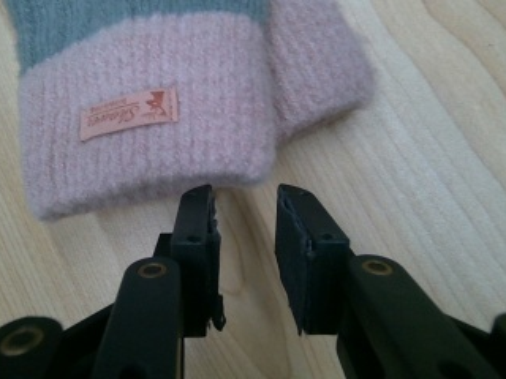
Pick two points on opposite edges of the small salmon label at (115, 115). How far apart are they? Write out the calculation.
Actual size: about 3.0 cm
Edges: (81, 123), (175, 102)
Size in pixels = sqrt((175 - 81)^2 + (123 - 102)^2) = 96 px
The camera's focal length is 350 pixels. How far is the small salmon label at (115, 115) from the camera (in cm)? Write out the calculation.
Depth = focal length * actual size / size in pixels = 350 * 3.0 / 96 = 10.9 cm
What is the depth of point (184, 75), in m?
0.102
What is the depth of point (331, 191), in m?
0.125
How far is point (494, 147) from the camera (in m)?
0.120
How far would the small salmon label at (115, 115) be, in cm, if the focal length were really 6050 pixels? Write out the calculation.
Depth = focal length * actual size / size in pixels = 6050 * 3.0 / 96 = 189.1 cm
